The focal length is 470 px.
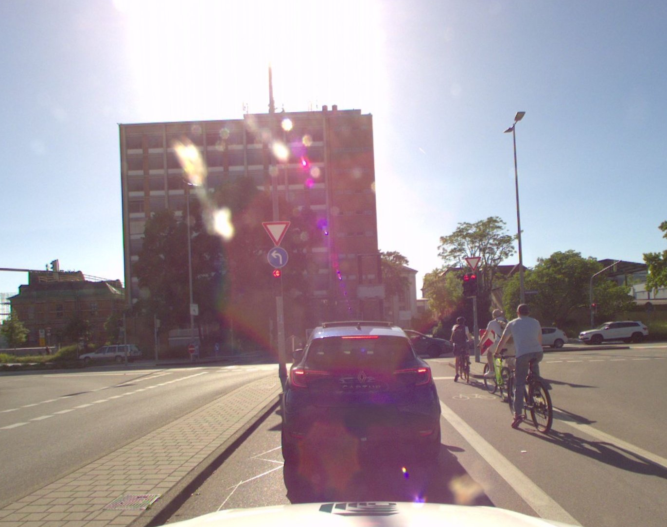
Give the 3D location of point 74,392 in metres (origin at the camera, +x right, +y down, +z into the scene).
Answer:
(-7.90, 3.92, 14.33)

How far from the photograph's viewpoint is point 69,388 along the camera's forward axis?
15.8 m

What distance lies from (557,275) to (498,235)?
99.3 feet

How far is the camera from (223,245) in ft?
167

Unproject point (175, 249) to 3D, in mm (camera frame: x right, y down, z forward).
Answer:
(-16831, -1257, 51639)

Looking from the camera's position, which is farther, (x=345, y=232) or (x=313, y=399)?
(x=345, y=232)

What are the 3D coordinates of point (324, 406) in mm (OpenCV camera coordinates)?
(-98, 1481, 4813)

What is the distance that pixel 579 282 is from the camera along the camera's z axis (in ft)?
132

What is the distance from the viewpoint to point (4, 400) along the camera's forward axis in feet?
43.8

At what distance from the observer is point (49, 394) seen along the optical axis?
14260 mm

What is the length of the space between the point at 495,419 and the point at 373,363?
11.4 feet

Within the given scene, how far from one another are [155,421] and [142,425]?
0.95ft

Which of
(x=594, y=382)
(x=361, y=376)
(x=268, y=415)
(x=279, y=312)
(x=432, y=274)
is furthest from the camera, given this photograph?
(x=432, y=274)

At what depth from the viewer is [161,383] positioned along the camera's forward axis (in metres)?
14.9

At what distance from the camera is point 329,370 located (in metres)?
4.92

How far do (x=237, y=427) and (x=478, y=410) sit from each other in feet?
13.8

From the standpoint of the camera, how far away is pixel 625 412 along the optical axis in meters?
7.50

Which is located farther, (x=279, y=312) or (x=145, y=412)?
(x=279, y=312)

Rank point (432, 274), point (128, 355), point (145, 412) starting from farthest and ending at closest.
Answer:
point (432, 274) > point (128, 355) > point (145, 412)

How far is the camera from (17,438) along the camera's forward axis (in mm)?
7327

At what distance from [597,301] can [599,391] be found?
3489 centimetres

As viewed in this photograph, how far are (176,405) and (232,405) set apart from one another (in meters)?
1.96
